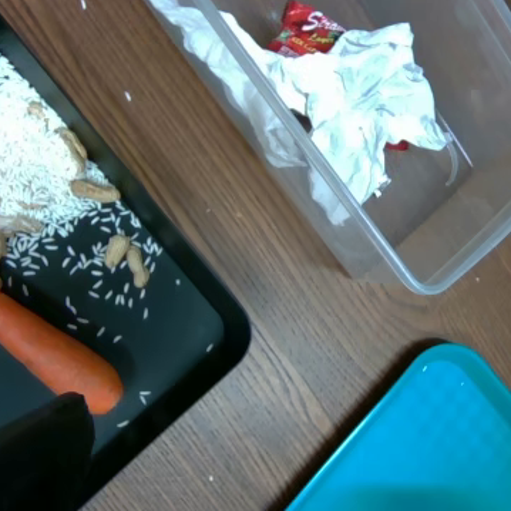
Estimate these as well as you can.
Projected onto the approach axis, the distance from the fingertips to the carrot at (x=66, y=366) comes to 14 centimeters.
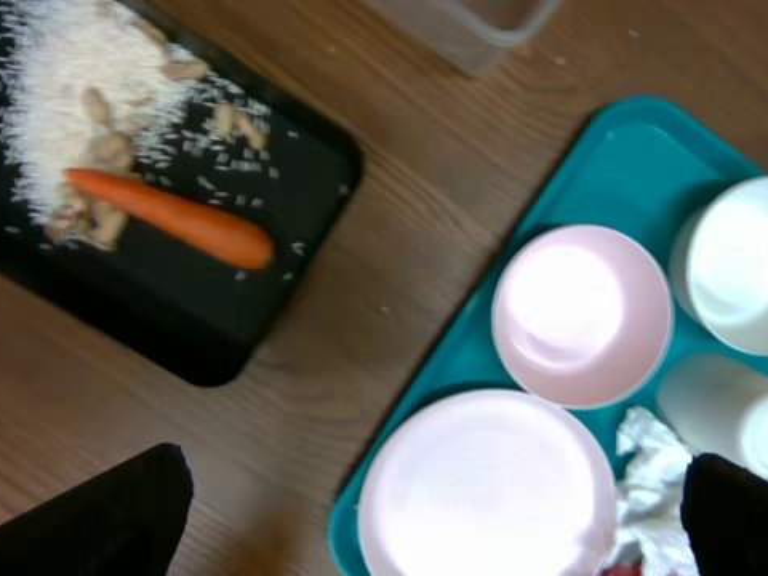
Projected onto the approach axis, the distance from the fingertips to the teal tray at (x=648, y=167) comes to 31 centimeters.
